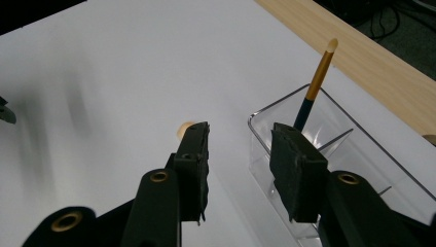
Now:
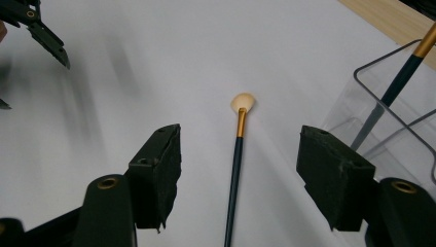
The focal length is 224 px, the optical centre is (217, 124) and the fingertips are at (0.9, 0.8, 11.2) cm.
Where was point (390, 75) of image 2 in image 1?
[288, 116]
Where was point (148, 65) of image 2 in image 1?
[103, 103]
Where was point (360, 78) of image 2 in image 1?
[253, 124]
